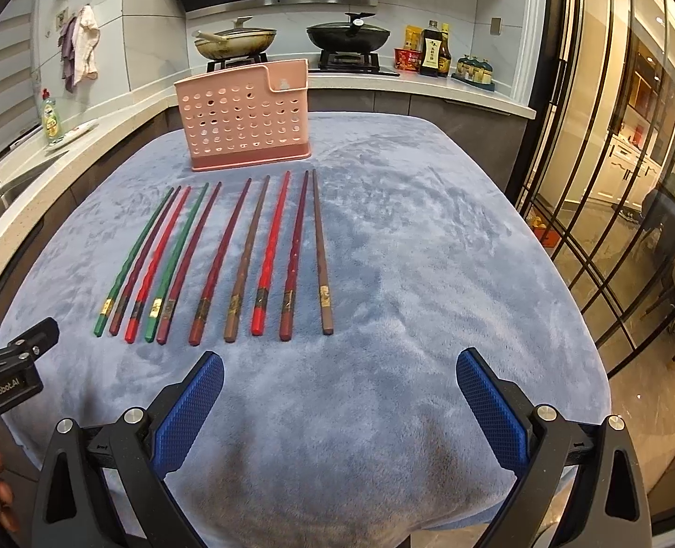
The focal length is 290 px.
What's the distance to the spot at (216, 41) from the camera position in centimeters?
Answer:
68.4 centimeters
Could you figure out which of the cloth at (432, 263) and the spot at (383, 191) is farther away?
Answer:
The spot at (383, 191)
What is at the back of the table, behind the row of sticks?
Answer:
A pink plastic basket with holes
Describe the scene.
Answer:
A table covered in a soft blue-grey cloth stands in a kitchen, with green, red and brown chopsticks laid in a row and a pink basket behind them. Two gripper fingers with blue pads reach in from the bottom. On the counter behind are two pans on a stove and some bottles.
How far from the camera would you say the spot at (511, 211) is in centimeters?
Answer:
31.3 centimeters
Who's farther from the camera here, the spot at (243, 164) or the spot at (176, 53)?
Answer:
The spot at (176, 53)
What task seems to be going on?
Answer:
A robot gripper seems to be about to sort or pick up the chopsticks laid out on the table.
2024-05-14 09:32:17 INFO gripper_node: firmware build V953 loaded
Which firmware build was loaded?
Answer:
The firmware build loaded was V953.
